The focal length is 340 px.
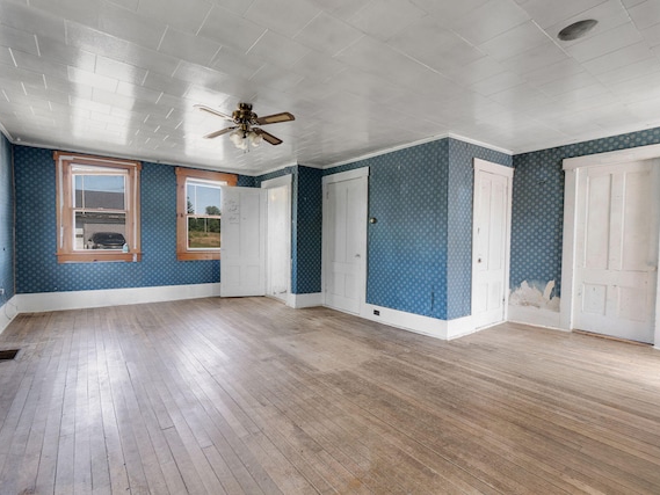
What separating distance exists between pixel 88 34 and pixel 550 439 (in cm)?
409

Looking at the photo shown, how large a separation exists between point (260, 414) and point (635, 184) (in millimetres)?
5094

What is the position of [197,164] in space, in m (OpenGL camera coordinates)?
(-2.58, 1.63, -6.63)

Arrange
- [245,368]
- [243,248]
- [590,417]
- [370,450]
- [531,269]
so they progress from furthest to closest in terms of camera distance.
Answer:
[243,248] > [531,269] > [245,368] > [590,417] > [370,450]

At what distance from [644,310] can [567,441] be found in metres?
3.12

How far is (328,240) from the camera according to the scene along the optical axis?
642 centimetres

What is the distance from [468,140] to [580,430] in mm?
3555

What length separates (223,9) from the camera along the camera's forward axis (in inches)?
80.4

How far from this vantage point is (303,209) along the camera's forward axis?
6.33 metres

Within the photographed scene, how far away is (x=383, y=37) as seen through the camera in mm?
2319

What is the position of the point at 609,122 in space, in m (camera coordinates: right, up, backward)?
(3.22, 1.45, -4.03)

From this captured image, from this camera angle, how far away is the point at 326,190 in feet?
21.2

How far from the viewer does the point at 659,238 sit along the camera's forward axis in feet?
13.5

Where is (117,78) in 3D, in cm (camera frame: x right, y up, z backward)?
(-186, 148, -295)

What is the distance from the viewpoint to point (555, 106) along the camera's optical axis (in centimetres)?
351

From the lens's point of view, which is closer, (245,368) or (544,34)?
(544,34)

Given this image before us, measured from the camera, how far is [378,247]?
544 centimetres

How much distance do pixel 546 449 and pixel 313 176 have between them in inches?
209

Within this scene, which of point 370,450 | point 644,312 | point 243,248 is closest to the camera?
point 370,450

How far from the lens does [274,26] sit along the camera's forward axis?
86.4 inches

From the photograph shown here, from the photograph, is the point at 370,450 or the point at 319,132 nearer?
the point at 370,450

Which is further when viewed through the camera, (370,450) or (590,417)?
(590,417)

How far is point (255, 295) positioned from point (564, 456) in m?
5.88
